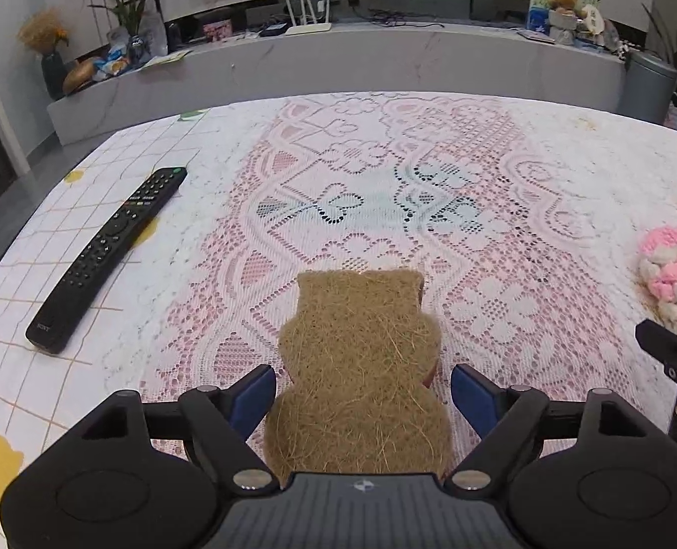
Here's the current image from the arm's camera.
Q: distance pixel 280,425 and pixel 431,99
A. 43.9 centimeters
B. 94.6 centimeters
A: A. 43.9 centimeters
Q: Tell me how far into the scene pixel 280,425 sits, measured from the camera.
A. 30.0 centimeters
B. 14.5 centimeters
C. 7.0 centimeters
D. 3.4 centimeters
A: B. 14.5 centimeters
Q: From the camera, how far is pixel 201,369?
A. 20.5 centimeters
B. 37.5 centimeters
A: A. 20.5 centimeters
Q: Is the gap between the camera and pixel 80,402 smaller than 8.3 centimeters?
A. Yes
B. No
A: B. No
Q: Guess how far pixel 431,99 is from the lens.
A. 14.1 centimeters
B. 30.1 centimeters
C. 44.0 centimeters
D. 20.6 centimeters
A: C. 44.0 centimeters
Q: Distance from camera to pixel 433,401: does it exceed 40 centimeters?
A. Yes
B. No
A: B. No
